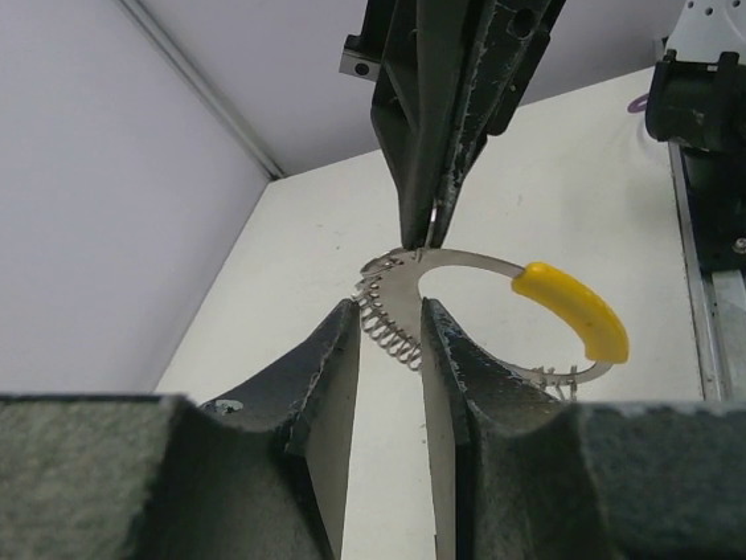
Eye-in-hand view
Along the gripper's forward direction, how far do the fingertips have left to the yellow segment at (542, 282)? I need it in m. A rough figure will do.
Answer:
0.02m
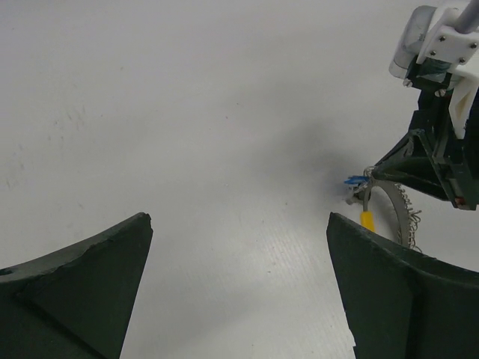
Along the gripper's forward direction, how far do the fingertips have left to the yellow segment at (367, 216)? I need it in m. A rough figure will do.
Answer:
0.13m
